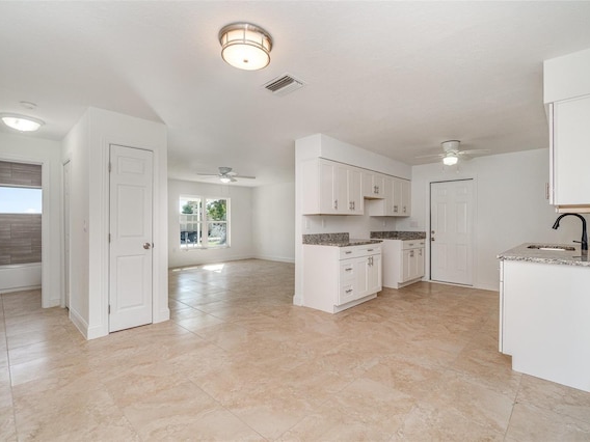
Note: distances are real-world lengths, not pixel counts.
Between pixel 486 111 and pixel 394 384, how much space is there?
3056mm

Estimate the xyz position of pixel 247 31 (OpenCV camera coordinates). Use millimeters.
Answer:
(-294, -1195, 1848)

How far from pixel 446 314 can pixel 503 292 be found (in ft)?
5.00

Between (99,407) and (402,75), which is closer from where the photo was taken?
(99,407)

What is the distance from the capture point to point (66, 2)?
1704mm

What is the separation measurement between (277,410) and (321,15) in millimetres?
2498

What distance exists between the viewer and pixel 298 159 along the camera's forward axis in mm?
4454

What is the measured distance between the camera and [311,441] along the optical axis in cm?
162

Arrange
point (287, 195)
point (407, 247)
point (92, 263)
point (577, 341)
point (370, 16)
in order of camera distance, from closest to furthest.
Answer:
1. point (370, 16)
2. point (577, 341)
3. point (92, 263)
4. point (407, 247)
5. point (287, 195)

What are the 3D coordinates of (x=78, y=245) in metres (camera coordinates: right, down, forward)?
(-2.61, 0.30, 3.62)

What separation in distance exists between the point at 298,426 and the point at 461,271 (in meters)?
5.01

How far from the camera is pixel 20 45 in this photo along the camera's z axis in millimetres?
2122

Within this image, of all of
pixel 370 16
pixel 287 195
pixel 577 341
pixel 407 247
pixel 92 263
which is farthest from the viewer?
pixel 287 195

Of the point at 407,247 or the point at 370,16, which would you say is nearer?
the point at 370,16

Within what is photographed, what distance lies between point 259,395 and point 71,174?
3808 millimetres

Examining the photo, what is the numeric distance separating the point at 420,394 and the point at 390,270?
3.54m

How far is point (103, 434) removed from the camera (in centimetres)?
173

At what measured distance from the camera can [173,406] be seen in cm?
199

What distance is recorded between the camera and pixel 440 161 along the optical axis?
577 centimetres

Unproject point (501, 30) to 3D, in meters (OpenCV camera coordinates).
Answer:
(1.35, -1.24, 1.85)

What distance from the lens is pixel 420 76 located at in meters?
2.47

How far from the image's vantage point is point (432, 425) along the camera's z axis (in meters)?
1.73

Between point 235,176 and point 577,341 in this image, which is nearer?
point 577,341
